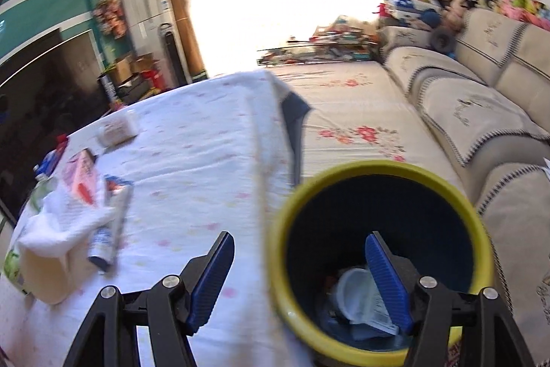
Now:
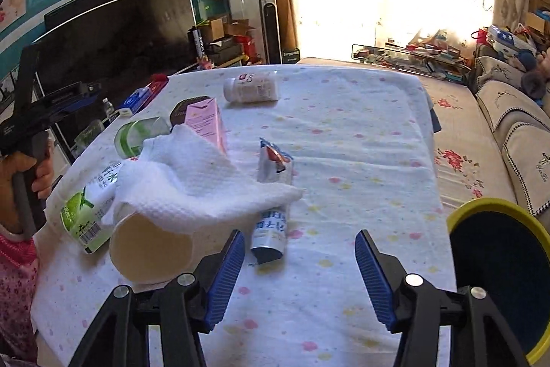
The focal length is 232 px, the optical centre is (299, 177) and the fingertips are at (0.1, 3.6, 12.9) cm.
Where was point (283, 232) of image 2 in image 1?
[107, 244]
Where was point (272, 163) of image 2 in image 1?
[110, 193]
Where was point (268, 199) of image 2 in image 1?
[95, 221]
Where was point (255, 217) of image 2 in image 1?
[91, 236]
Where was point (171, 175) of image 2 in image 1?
[54, 220]
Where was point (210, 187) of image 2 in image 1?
[70, 222]
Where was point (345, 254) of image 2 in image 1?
[154, 253]
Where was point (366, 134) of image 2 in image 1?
[195, 142]
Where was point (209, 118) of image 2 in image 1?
[74, 169]
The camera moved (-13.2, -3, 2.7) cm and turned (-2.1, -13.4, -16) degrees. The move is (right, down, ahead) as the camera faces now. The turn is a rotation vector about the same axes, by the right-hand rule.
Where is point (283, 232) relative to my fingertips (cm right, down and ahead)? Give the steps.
In image 1: (107, 244)
Lens distortion: too large to triangulate
Depth by eye ≈ 15.9 cm
Right of the camera = (x − centre x) × depth ÷ focal length = (283 − 299) × 15.9 ÷ 232 = -1.1 cm
Down from the camera = (y − centre y) × depth ÷ focal length = (232 − 177) × 15.9 ÷ 232 = 3.8 cm
Offset = (right, down, depth) − fingertips = (-1.1, 3.8, 15.9) − (0.1, 3.6, 12.9) = (-1.2, 0.2, 3.0) cm
Would closing now pinch that exact spot? no
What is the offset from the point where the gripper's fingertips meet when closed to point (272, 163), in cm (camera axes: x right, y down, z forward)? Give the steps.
In image 1: (110, 193)
Lens distortion: too large to triangulate
Depth by eye ≈ 20.7 cm
Right of the camera = (x − centre x) × depth ÷ focal length = (272 − 299) × 20.7 ÷ 232 = -2.4 cm
Down from the camera = (y − centre y) × depth ÷ focal length = (163 − 177) × 20.7 ÷ 232 = -1.2 cm
Offset = (right, down, depth) − fingertips = (-2.4, -1.2, 20.7) − (0.1, 3.6, 12.9) = (-2.5, -4.8, 7.8) cm
Would closing now pinch that exact spot? no
